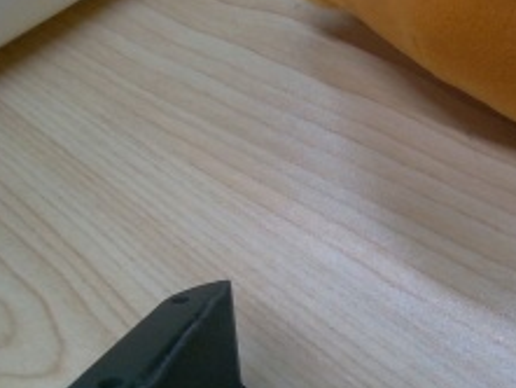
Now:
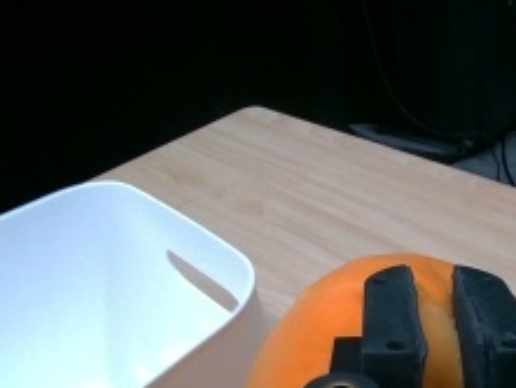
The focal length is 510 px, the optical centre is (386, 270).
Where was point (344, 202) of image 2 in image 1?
out of view
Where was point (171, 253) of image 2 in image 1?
out of view
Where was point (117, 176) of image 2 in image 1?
out of view
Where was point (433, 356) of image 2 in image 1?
moved
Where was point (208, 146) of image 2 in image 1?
out of view
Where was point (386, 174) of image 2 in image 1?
out of view
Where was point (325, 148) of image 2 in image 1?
out of view
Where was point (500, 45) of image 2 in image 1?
out of view
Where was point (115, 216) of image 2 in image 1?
out of view
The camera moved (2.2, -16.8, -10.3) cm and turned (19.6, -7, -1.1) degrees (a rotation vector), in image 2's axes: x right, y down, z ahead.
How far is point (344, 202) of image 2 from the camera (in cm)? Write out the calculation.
Same point in image 1: out of view, so can't triangulate
Depth ~ 53.9 cm
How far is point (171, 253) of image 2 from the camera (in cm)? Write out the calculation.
Same point in image 1: out of view, so can't triangulate
Depth ~ 30.4 cm
